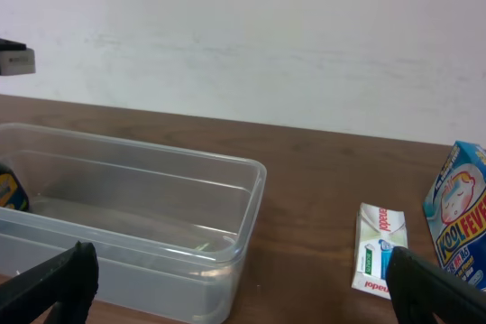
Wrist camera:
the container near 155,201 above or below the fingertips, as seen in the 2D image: Above
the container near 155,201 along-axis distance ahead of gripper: 8.8 inches
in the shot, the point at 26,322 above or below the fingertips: Below
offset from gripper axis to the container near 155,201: Left: 4.1 inches, then down: 4.6 inches
